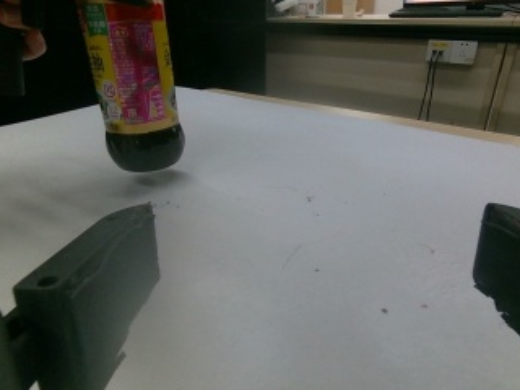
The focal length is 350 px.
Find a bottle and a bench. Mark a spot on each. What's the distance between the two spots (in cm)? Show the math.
Bottle: pixel (138, 80), depth ≈ 26.8 cm
Bench: pixel (330, 202), depth ≈ 28.7 cm
Offset across the image ≈ 17.5 cm
Depth offset = 28.7 − 26.8 = 1.9 cm
Distance = √(offset across the image² + depth offset²) = √(17.5² + 1.9²) = 17.6 cm
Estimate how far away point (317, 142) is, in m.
0.41
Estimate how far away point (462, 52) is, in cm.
128.3
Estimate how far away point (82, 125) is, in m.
0.48
